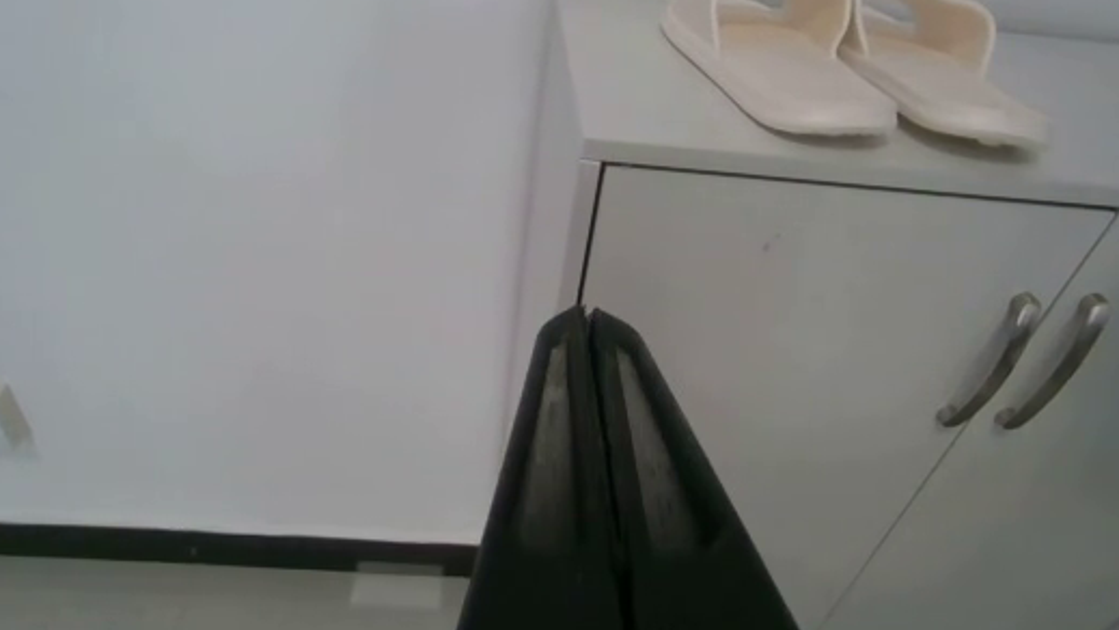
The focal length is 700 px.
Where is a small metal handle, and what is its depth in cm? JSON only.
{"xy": [1089, 318], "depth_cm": 25.2}
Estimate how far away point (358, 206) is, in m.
0.436
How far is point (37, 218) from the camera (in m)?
0.432
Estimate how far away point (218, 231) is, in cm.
44.3
